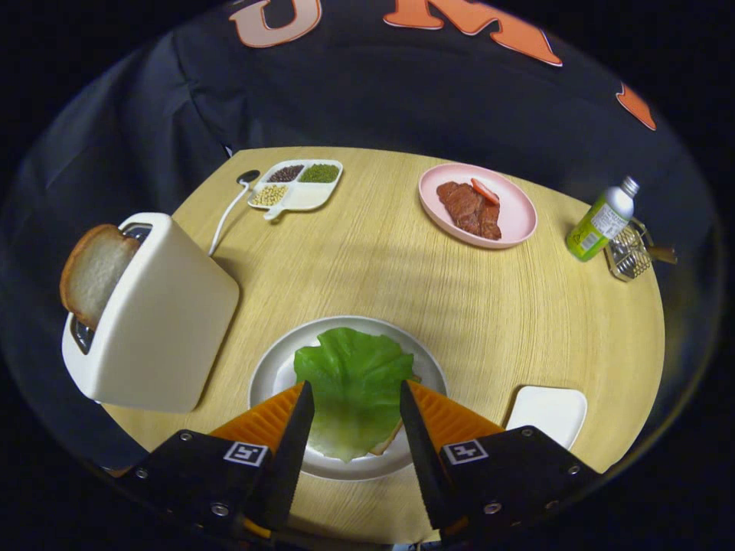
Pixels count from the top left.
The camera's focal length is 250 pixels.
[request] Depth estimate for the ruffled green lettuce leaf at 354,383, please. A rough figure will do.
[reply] 22 centimeters
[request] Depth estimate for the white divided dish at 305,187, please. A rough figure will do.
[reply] 41 centimeters
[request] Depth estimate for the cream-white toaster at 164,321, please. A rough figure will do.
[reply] 17 centimeters
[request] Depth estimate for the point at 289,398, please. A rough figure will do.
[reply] 12 centimeters
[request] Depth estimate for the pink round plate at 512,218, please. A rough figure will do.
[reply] 37 centimeters
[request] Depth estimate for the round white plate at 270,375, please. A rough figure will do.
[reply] 24 centimeters
